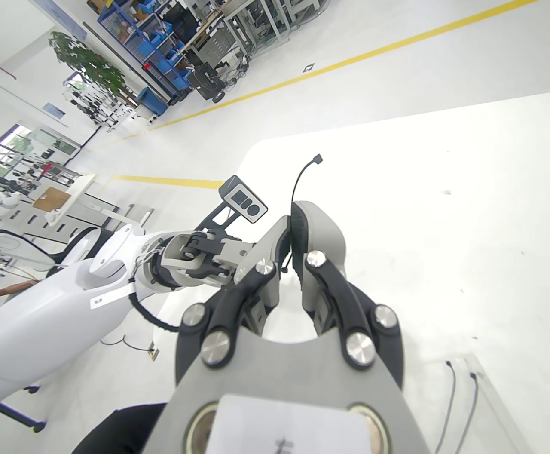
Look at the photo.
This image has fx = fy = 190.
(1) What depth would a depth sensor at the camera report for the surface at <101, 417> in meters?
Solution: 1.33 m
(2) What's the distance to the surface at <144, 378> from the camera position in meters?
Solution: 1.32 m
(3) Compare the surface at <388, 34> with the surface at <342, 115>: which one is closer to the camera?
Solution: the surface at <342, 115>
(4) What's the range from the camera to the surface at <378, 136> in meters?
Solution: 0.41 m
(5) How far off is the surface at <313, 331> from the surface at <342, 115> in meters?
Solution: 1.64 m
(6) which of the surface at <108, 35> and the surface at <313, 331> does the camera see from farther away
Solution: the surface at <108, 35>
